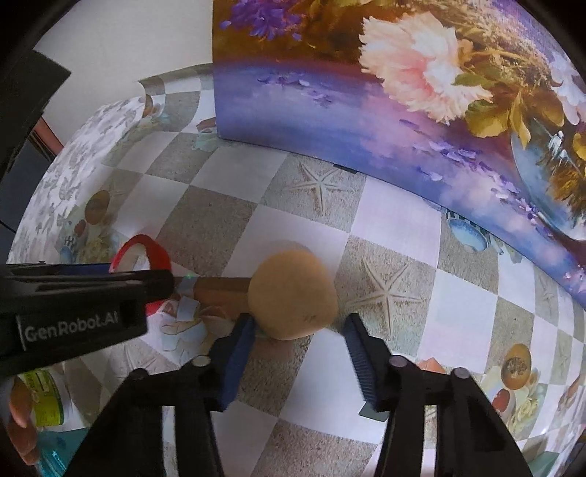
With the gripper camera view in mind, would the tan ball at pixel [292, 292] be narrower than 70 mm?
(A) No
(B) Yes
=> (B)
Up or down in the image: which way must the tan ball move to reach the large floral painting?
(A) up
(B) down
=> (A)
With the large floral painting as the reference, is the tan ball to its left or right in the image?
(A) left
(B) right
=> (A)
